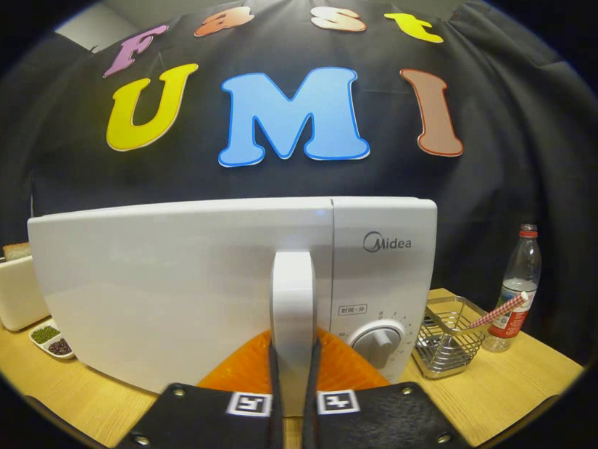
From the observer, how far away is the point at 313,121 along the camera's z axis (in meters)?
0.47

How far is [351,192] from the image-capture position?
48.6cm

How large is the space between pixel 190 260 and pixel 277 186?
38.2 centimetres

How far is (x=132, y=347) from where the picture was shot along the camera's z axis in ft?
0.43

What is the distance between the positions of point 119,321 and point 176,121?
0.56m

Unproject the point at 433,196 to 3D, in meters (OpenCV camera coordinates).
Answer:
(0.308, -0.078, 0.483)

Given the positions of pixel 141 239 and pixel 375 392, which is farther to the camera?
pixel 141 239

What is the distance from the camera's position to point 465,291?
0.52 metres

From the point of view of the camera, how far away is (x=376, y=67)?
1.494 ft

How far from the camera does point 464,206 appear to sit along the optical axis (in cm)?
47.7

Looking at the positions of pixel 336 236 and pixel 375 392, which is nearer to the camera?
pixel 375 392

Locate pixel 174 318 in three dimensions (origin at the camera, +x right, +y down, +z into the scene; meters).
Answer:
(-0.081, 0.070, 0.128)

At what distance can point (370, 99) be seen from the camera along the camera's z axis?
18.21 inches

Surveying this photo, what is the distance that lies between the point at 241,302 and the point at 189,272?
1.46 inches

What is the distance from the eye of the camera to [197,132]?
1.608ft

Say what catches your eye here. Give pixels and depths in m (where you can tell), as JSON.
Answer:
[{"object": "door handle", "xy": [293, 307], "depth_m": 0.102}, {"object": "bench", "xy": [497, 394]}]

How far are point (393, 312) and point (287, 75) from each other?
59.5 centimetres

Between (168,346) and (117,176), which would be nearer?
(168,346)
